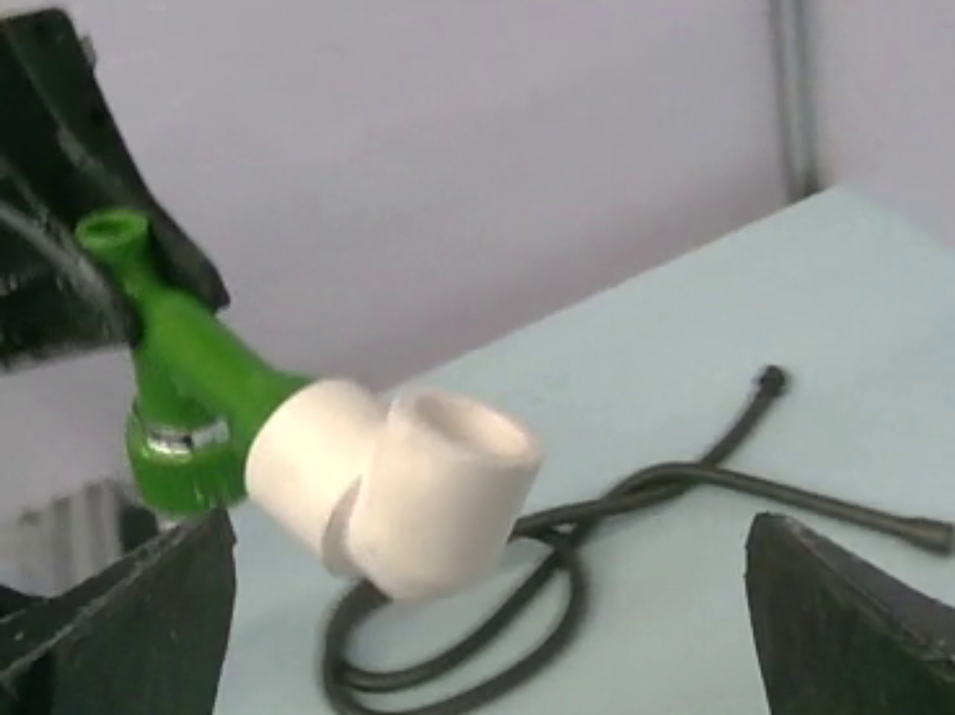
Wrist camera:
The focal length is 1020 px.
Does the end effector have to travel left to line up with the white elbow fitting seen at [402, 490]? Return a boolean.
true

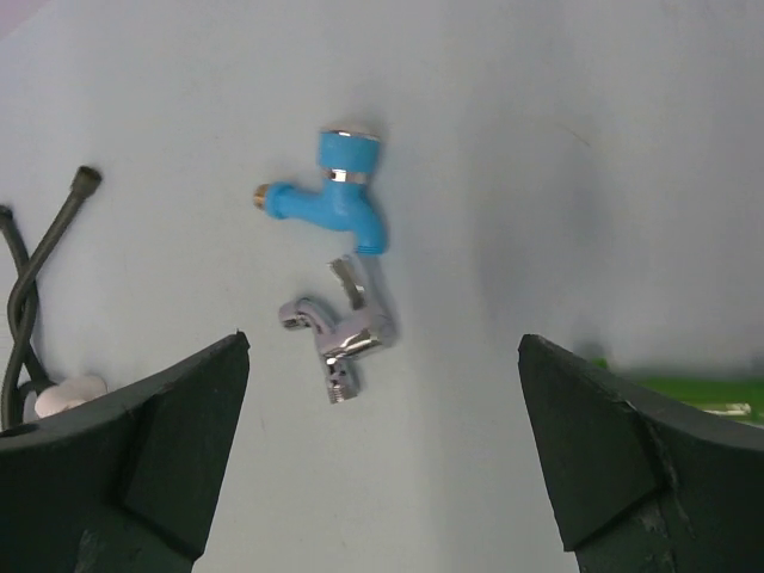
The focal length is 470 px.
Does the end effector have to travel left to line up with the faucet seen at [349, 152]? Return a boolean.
true

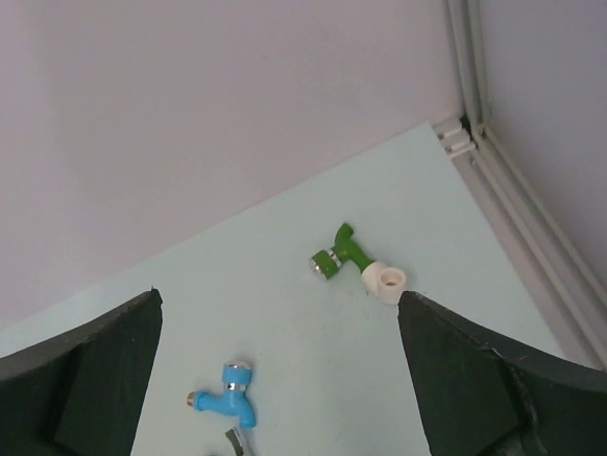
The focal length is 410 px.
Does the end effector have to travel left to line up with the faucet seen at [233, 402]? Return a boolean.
true

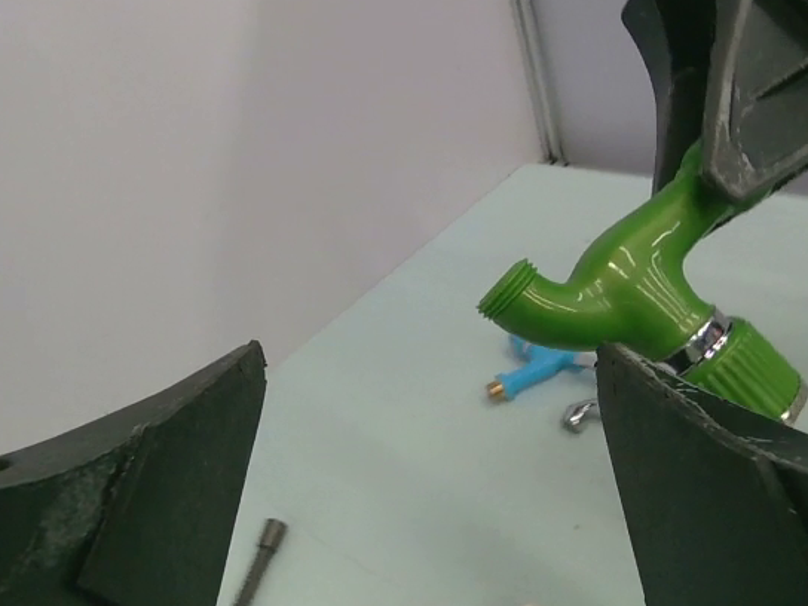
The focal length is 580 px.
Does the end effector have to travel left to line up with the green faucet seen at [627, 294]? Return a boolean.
false

